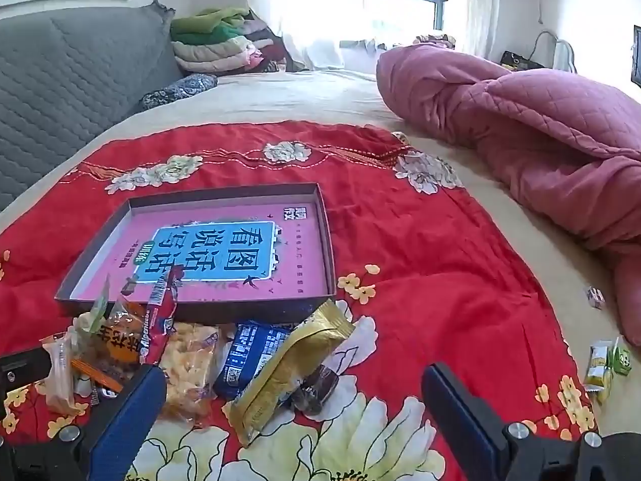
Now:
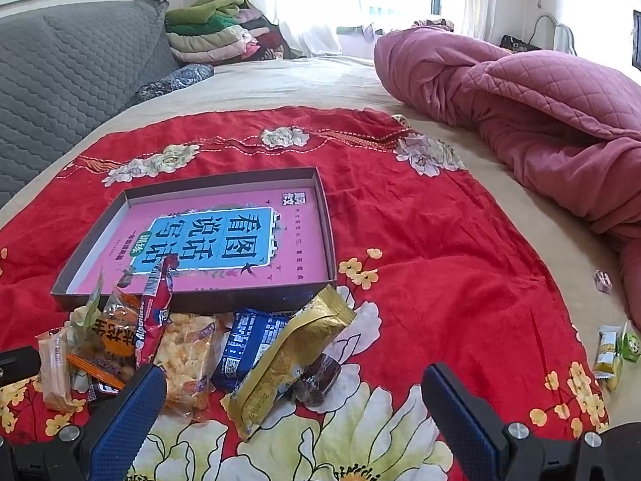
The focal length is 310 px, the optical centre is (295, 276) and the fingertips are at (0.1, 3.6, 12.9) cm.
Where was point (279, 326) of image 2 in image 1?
[280, 337]
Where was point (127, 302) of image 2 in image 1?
[131, 310]
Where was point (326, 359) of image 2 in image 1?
[324, 370]
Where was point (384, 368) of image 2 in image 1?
[380, 379]
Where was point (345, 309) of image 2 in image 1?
[344, 322]
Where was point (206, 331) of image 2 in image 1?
[210, 340]
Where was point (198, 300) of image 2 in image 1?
[201, 310]
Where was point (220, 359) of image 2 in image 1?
[223, 368]
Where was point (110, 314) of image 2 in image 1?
[115, 321]
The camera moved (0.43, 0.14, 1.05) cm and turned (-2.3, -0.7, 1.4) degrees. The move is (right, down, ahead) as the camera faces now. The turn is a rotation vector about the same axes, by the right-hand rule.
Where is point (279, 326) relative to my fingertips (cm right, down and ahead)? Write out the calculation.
Same point in image 1: (280, 337)
Lens distortion: small
Without the rotation = (280, 337) rotated by (2.3, 0.7, -1.4) degrees = (285, 324)
Disparity in x = 285 - 279 = 6 px, too small to triangulate
Depth by eye ≈ 24.2 cm
Right of the camera = (x - centre x) * depth / focal length = (279 - 295) * 24.2 / 310 = -1.2 cm
Down from the camera = (y - centre y) * depth / focal length = (326 - 276) * 24.2 / 310 = 3.9 cm
From the fingertips = (right, down, depth) - fingertips = (-1.2, 3.9, 24.2) - (0.1, 3.6, 12.9) = (-1.3, 0.3, 11.3) cm
Would closing now pinch that exact spot? no
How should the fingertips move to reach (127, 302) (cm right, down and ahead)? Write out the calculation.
Same point in image 1: (131, 310)
Lens distortion: too large to triangulate
Depth by eye ≈ 24.7 cm
Right of the camera ≈ -15.1 cm
Down from the camera ≈ 2.3 cm
From the fingertips = (right, down, depth) - fingertips = (-15.1, 2.3, 24.7) - (0.1, 3.6, 12.9) = (-15.2, -1.3, 11.8) cm
Would closing now pinch that exact spot? no
